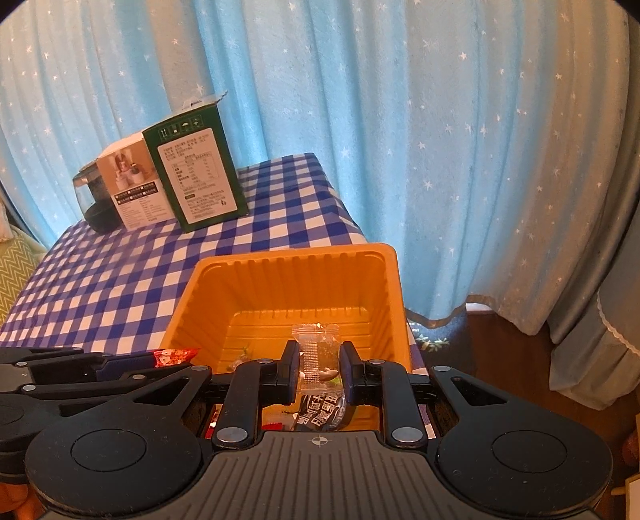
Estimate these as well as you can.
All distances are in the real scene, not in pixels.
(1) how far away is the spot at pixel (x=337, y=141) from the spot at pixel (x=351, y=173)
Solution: 0.102m
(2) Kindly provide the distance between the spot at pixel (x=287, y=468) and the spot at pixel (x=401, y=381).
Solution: 0.045m
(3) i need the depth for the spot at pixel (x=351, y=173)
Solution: 0.777m
